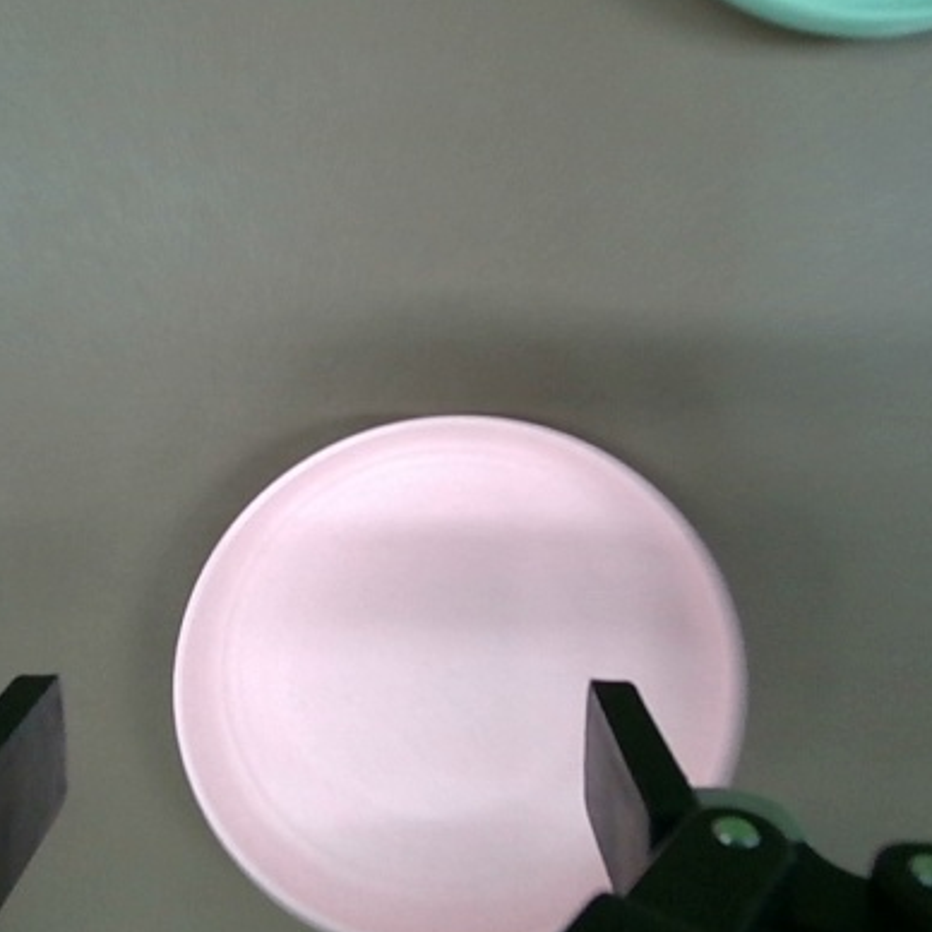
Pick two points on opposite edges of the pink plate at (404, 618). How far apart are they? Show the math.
Actual span ≈ 19.9 cm
Edges: (241, 866), (654, 492)
Apparent span = sqrt((654 - 241)^2 + (866 - 492)^2) = 557 px
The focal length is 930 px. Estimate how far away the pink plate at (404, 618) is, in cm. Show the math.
Depth = focal length * actual span / apparent span = 930 * 19.9 / 557 = 33.2 cm
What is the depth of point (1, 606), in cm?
34.5
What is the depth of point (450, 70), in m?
0.329
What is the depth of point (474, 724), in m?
0.350
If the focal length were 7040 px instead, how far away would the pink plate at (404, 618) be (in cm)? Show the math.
Depth = focal length * actual span / apparent span = 7040 * 19.9 / 557 = 251.5 cm
